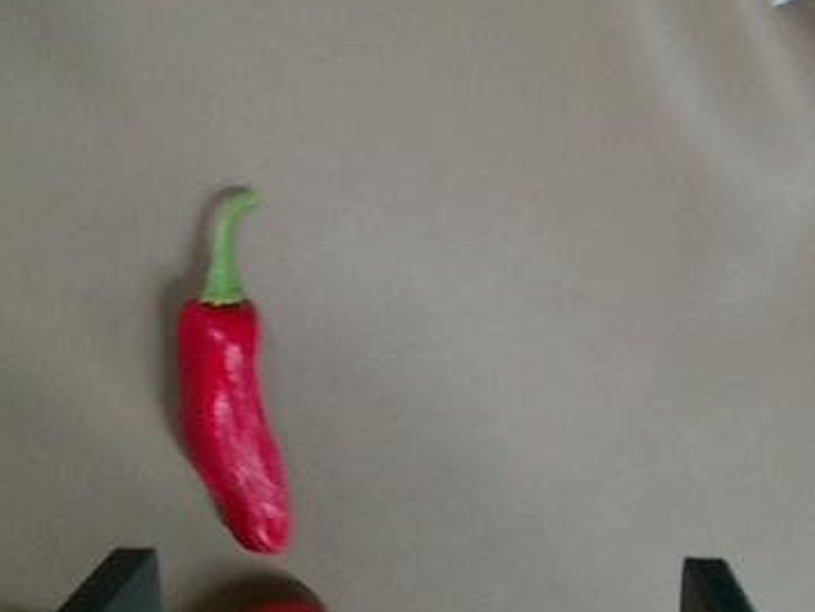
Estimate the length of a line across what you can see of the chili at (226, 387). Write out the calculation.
True size: about 14.8 cm
Endpoints: (211, 228), (241, 542)
Size in pixels = sqrt((241 - 211)^2 + (542 - 228)^2) = 315 px
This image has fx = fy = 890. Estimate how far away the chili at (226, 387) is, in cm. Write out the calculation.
Distance from the camera = focal length * true size / size in pixels = 890 * 14.8 / 315 = 41.8 cm
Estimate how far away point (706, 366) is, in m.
0.523
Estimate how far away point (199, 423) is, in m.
0.383
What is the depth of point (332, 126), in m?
0.404
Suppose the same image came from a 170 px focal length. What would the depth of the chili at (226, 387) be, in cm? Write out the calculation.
Distance from the camera = focal length * true size / size in pixels = 170 * 14.8 / 315 = 8.0 cm
